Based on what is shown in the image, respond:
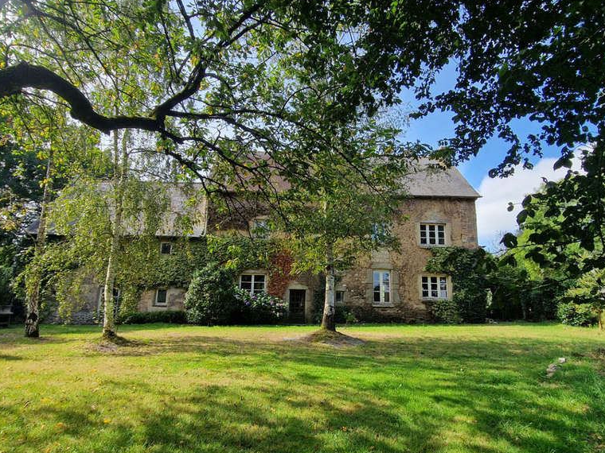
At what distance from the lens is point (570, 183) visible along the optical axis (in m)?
2.93

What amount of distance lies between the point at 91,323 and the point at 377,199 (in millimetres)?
16665

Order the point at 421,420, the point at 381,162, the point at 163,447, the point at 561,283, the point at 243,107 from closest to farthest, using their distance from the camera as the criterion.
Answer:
the point at 561,283
the point at 163,447
the point at 421,420
the point at 243,107
the point at 381,162

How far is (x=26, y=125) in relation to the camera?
6597mm

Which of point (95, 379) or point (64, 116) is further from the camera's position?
point (64, 116)

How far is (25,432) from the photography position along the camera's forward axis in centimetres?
393

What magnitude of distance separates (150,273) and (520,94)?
1035cm

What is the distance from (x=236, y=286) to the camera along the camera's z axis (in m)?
17.9

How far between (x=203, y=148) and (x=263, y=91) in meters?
1.34

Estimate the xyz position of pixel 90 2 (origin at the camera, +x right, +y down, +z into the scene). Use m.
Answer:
(-3.06, -3.24, 5.22)

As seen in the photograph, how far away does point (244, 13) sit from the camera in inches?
173

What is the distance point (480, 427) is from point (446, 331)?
1262 cm

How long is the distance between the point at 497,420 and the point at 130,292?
9.52 meters

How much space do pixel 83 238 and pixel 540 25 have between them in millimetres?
10428

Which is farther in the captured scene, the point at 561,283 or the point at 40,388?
the point at 40,388

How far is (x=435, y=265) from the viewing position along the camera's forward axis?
782 inches

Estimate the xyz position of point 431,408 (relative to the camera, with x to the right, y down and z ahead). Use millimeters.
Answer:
(1791, 2526, 5146)

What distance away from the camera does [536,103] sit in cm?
345

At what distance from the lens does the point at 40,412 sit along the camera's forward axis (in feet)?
15.0

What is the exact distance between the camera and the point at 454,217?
21215 mm

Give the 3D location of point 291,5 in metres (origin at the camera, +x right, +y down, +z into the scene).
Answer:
(-0.12, -2.46, 4.03)

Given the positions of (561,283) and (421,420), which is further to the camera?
(421,420)

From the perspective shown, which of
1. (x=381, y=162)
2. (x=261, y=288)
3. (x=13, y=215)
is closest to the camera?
(x=381, y=162)
